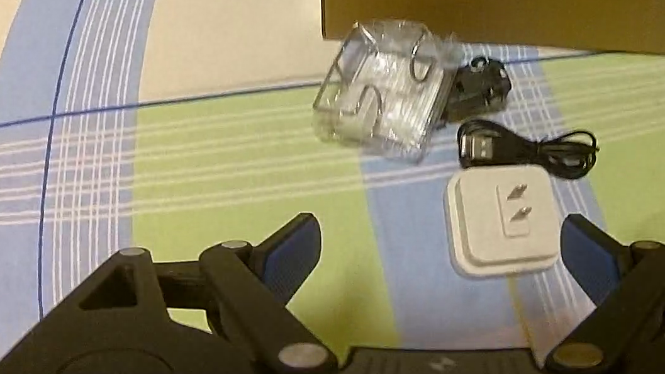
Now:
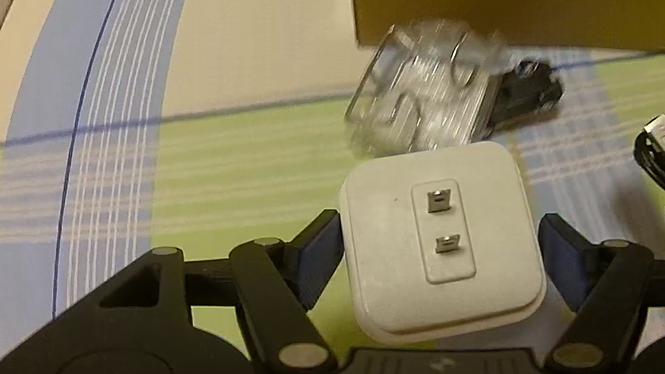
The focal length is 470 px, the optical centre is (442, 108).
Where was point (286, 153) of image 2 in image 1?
[257, 138]
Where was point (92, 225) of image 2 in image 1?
[74, 207]
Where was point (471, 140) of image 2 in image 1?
[427, 130]
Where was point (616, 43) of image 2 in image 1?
[562, 42]
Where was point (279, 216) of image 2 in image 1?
[250, 197]
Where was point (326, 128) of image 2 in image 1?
[293, 114]
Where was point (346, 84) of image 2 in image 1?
[312, 74]
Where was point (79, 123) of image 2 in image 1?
[57, 108]
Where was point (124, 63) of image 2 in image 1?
[100, 49]
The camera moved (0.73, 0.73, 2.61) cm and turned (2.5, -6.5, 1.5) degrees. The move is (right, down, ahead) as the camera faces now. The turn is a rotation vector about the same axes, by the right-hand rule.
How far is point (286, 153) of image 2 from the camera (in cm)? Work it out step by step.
Same point in image 1: (257, 138)
Lens distortion: too large to triangulate
Estimated depth: about 25.8 cm
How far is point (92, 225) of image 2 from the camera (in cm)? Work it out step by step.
Same point in image 1: (74, 207)
Lens distortion: too large to triangulate
Estimated depth: about 21.6 cm
